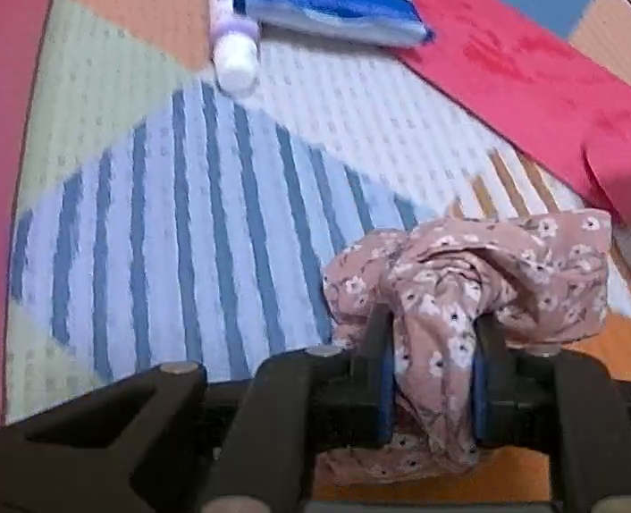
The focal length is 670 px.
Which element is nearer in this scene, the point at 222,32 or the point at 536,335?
the point at 536,335

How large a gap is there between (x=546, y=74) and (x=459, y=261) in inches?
7.65

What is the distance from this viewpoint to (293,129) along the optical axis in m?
0.262

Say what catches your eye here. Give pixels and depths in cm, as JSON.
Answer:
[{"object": "pink floral scrunchie", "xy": [475, 281], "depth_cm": 13.6}, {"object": "small white tube", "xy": [226, 12], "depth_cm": 27.9}, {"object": "cover", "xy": [206, 187], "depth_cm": 23.7}]

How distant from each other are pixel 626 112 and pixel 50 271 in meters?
0.254

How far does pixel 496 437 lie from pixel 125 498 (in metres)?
0.058

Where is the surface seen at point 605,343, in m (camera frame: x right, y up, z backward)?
(0.096, -0.031, -0.208)

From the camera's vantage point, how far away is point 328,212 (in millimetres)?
237

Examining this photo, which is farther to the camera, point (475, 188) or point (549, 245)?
point (475, 188)

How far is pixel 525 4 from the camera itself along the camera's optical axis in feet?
1.137

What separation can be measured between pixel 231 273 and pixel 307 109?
8.8 centimetres

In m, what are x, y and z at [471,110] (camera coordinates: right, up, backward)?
(0.066, 0.062, -0.276)

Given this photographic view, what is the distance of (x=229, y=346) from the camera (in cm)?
19.8

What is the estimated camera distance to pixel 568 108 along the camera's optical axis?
0.924ft

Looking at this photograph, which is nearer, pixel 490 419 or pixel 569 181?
pixel 490 419

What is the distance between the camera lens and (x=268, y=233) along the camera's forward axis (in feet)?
0.747

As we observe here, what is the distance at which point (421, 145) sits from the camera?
0.862 feet

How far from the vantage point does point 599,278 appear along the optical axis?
0.478ft
